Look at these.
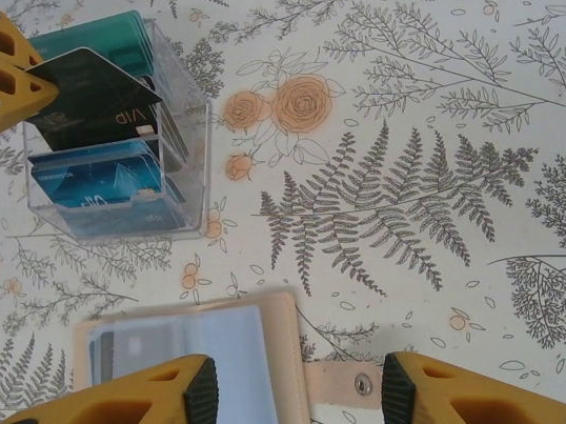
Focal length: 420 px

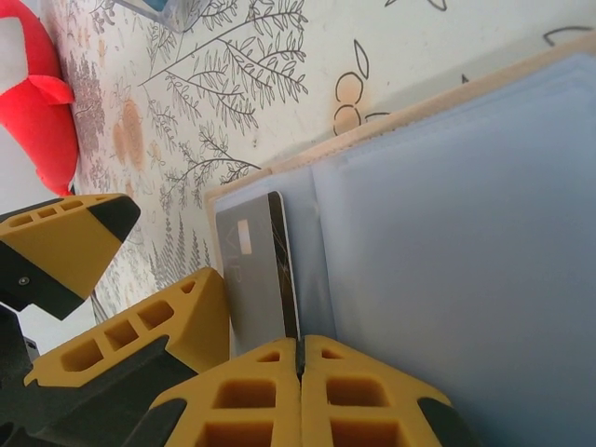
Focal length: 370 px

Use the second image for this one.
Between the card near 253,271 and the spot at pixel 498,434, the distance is 0.082 m.
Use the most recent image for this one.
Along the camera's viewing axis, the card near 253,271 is 0.127 m out.
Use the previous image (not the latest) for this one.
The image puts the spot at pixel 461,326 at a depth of 0.210 m.
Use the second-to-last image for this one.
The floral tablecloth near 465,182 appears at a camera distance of 0.224 m.
